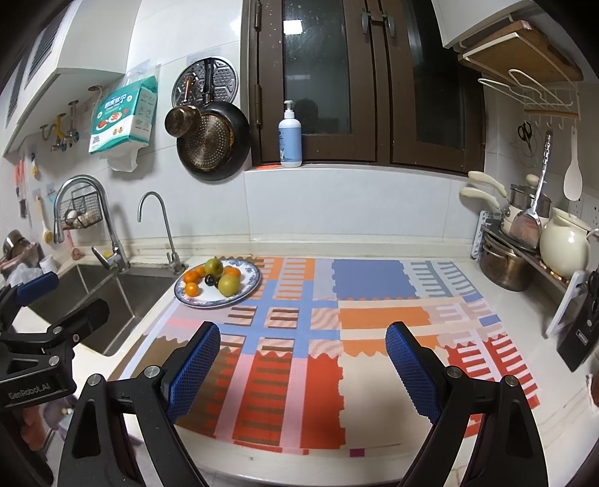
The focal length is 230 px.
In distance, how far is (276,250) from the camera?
66.3 centimetres

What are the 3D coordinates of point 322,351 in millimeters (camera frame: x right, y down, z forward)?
(31, 152, 353)

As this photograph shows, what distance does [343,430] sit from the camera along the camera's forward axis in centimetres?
22.5

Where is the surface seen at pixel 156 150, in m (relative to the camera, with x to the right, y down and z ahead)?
(-0.451, -0.332, 0.550)

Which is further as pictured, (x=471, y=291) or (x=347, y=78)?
(x=347, y=78)

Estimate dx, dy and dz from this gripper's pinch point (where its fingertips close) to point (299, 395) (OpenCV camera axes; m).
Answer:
(-0.006, 0.153, 0.150)

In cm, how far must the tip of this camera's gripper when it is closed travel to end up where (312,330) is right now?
28.4

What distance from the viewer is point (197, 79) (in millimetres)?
450

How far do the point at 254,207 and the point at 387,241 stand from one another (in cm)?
39.0

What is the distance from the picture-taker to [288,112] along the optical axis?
1.685 feet

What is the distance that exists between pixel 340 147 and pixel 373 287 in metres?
0.395

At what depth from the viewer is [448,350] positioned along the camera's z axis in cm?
32.0

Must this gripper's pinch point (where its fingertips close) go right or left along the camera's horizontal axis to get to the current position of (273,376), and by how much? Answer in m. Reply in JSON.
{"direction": "left", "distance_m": 0.046}

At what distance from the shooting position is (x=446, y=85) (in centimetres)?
46.0

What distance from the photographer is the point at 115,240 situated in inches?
23.61

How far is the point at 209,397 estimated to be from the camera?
0.267 meters

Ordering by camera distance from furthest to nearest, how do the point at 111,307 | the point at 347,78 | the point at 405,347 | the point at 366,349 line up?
1. the point at 347,78
2. the point at 111,307
3. the point at 366,349
4. the point at 405,347

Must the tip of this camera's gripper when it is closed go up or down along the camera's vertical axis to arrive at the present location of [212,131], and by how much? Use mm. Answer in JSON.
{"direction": "up", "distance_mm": 355}

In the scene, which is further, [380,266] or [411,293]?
[380,266]

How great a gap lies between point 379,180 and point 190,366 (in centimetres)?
59.9

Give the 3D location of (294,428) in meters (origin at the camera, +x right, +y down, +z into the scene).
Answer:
(-0.010, 0.214, 0.231)

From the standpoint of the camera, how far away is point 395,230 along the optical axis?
62.4 centimetres

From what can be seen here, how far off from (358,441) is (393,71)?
822 millimetres

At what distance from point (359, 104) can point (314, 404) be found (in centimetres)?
69.5

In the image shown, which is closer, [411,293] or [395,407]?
[395,407]

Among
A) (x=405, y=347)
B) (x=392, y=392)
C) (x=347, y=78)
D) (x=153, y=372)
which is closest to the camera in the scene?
(x=153, y=372)

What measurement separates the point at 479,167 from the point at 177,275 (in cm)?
102.2
